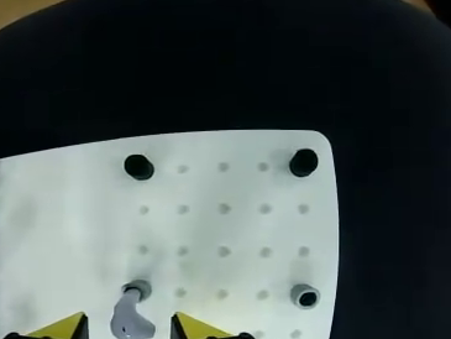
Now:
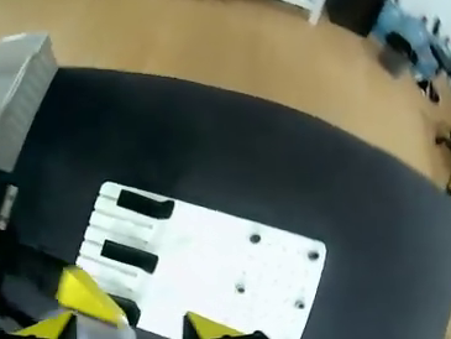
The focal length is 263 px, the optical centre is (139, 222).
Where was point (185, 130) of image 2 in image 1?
[21, 62]
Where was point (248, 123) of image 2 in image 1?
[105, 8]
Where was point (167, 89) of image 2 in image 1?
[7, 34]
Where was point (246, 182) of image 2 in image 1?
[109, 80]
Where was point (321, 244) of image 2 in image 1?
[316, 135]
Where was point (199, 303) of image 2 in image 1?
hidden
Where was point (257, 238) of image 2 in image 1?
[140, 165]
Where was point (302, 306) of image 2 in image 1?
[307, 297]
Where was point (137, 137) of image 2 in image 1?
out of view
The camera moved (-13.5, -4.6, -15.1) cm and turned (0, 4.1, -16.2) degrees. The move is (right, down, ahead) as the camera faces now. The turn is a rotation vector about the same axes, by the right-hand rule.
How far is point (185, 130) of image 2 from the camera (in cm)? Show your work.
Same point in image 1: (21, 62)
Lens distortion: too large to triangulate
Estimated depth ≈ 32.8 cm
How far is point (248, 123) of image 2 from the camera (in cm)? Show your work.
Same point in image 1: (105, 8)
Lens distortion: too large to triangulate
Estimated depth ≈ 31.1 cm
